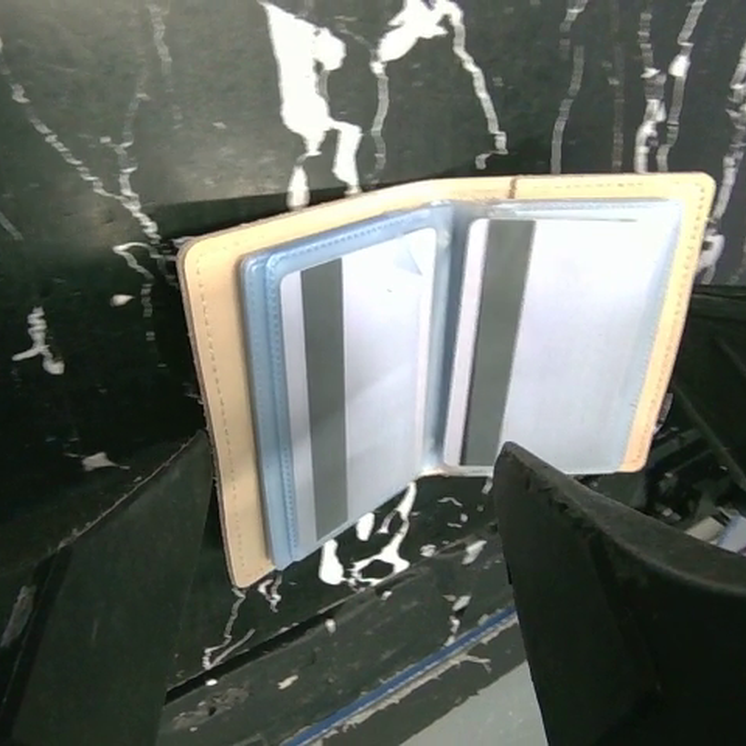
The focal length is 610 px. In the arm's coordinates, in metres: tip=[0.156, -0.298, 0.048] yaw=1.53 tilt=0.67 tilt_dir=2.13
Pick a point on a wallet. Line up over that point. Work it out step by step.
Wallet: at (384, 334)
Where the gripper would land: (315, 422)
Offset right in the image ≈ 0.024 m
Offset up in the image ≈ 0.018 m
Image right, in the arm's axes = (cos(yaw), sin(yaw)) = (cos(1.53), sin(1.53)) = (0.041, 0.999)
Image up, in the arm's axes = (-sin(yaw), cos(yaw)) = (-0.999, 0.041)
Move = offset right · image right + offset up · image up = 0.024 · (0.041, 0.999) + 0.018 · (-0.999, 0.041) = (-0.017, 0.025) m
New position = tip + move = (0.156, -0.298) + (-0.017, 0.025) = (0.139, -0.273) m
Length of the move = √((-0.017)² + 0.025²) = 0.030 m
Lined up to begin with (within 0.02 m)? 0.030 ≥ 0.02, so no
